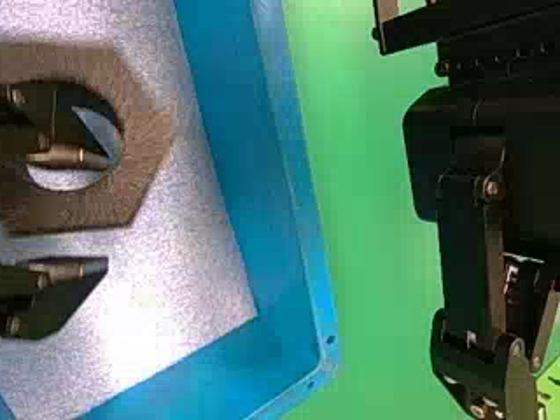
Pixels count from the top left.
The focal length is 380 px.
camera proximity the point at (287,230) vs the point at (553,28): the point at (553,28)
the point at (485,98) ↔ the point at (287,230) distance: 14.9 centimetres
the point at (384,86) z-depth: 39.8 centimetres
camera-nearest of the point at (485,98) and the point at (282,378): the point at (485,98)
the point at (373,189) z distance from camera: 41.8 centimetres
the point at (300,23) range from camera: 33.0 centimetres
